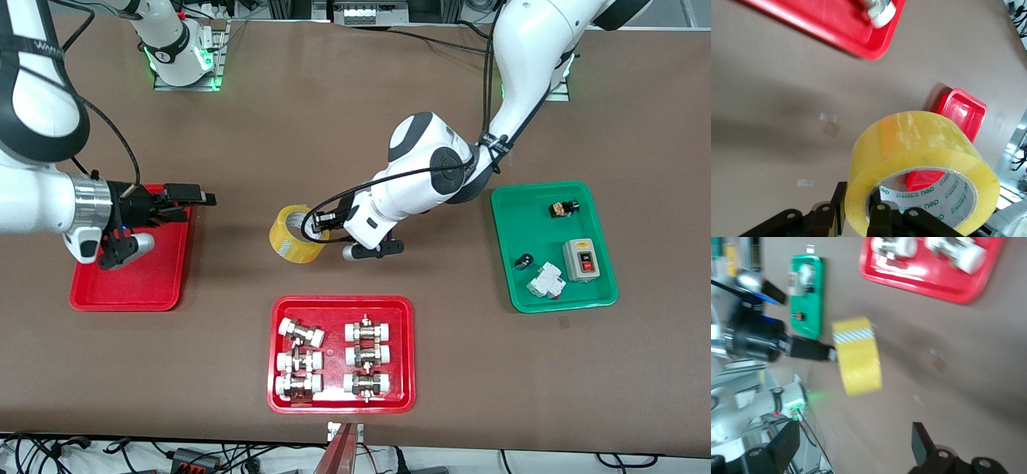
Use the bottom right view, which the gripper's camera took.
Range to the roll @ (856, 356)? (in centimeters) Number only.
26.3

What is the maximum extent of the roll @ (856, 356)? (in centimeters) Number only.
11.4

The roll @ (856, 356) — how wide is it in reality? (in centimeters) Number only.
5.6

